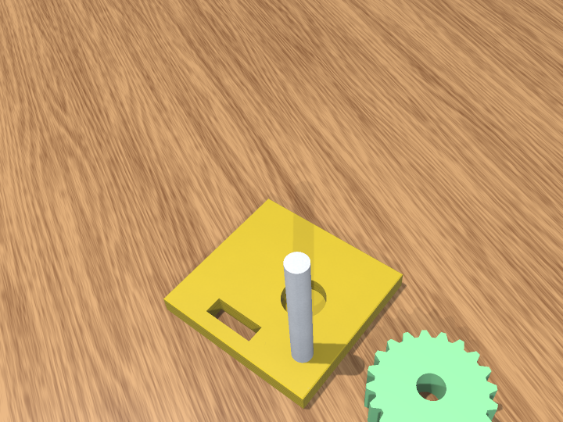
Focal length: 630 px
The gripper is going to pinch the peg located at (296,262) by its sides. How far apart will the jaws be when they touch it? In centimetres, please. 1.0
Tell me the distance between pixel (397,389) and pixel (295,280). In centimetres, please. 7.2
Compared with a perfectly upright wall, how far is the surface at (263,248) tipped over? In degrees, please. 90
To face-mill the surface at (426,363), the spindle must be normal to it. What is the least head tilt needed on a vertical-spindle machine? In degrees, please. 0
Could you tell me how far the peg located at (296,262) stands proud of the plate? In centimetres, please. 6.9
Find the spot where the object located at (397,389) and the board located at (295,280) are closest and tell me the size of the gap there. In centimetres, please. 1.5
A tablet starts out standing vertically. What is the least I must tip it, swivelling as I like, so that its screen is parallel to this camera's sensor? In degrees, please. 49
